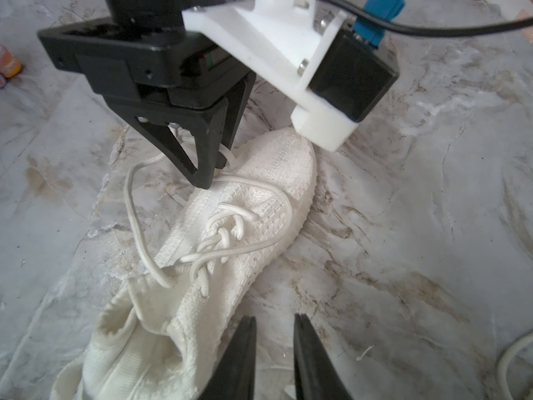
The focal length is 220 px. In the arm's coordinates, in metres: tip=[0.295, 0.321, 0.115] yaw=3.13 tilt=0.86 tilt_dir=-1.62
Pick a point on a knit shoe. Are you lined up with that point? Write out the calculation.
Knit shoe: pixel (150, 353)
Where the gripper would land if lowered straight down: (271, 312)
Offset right in the image ≈ -0.068 m
Offset up in the image ≈ -0.017 m
Image right, in the arm's axes = (cos(yaw), sin(yaw)) = (cos(3.13), sin(3.13)) = (-1.000, 0.012)
Image up, in the arm's axes = (-sin(yaw), cos(yaw)) = (-0.012, -1.000)
Move = offset right × image right + offset up × image up = -0.068 × (-1.000, 0.012) + (-0.017) × (-0.012, -1.000) = (0.068, 0.016) m
New position = tip + move = (0.295, 0.321) + (0.068, 0.016) = (0.363, 0.337) m
Length of the move = √(0.068² + 0.016²) = 0.070 m
Lined up (within 0.02 m)? 0.070 ≥ 0.02, so no
